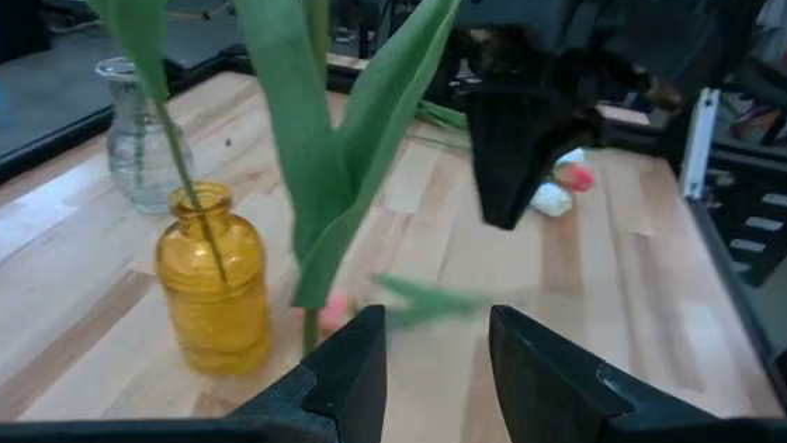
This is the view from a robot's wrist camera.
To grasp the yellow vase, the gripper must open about 0.058 m.
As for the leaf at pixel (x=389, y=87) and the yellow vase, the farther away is the yellow vase.
